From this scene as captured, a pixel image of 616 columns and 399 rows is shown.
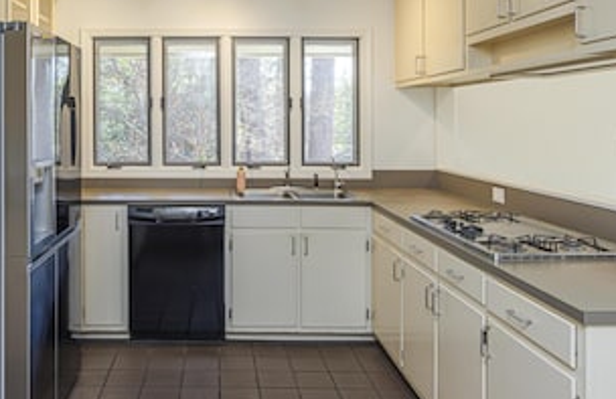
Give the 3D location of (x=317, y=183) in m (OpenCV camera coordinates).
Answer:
(0.05, -0.12, 5.09)

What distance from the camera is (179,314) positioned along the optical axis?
4.59 meters

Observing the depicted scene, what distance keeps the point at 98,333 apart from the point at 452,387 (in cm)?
241

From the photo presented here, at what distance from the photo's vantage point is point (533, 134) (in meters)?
4.63

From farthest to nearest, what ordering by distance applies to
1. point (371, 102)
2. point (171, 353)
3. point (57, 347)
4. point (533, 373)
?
point (371, 102) > point (171, 353) > point (57, 347) > point (533, 373)

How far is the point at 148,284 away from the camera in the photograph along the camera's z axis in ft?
14.9

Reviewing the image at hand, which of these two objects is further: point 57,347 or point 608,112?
point 608,112

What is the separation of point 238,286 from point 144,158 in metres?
1.19

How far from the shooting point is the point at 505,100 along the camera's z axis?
178 inches

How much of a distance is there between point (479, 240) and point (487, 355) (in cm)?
48

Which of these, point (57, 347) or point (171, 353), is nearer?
point (57, 347)

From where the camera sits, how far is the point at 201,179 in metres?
5.08

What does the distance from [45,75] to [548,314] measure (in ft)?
6.86

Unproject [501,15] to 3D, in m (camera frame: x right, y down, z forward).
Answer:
(0.86, -0.84, 3.32)

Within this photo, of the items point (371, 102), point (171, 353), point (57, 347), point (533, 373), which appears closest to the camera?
point (533, 373)

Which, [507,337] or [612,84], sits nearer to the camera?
[507,337]

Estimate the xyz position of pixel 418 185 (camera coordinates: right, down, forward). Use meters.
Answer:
(0.77, -0.12, 5.35)

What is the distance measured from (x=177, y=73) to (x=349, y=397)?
2513 millimetres

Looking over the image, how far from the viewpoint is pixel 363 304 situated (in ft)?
15.7

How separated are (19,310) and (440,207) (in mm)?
2489

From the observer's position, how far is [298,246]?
4.68 m

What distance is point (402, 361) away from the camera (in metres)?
4.05

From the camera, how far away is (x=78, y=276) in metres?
4.26
